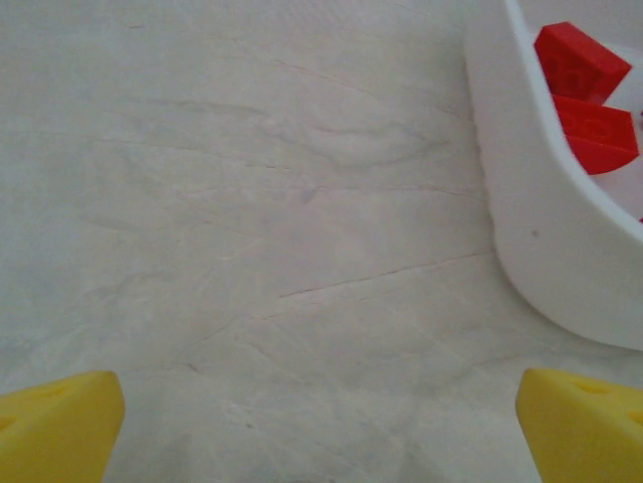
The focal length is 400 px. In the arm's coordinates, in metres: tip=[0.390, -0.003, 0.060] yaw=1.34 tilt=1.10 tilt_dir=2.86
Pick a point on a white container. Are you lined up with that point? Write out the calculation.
White container: pixel (570, 247)
Going straight down, the gripper lands at: (307, 431)
Error right in the image ≈ 0.076 m
Error up in the image ≈ 0.040 m
Image right, in the arm's axes = (cos(yaw), sin(yaw)) = (cos(1.34), sin(1.34)) = (0.229, 0.973)
Image up, in the arm's axes = (-sin(yaw), cos(yaw)) = (-0.973, 0.229)
Move = error right * image right + error up * image up = 0.076 * (0.229, 0.973) + 0.040 * (-0.973, 0.229) = (-0.022, 0.083) m
Target = tip + move = (0.390, -0.003) + (-0.022, 0.083) = (0.368, 0.080) m
Length of the move = sqrt((-0.022)^2 + 0.083^2) = 0.086 m
Lined up (within 0.02 m)? 0.086 >= 0.02, so no
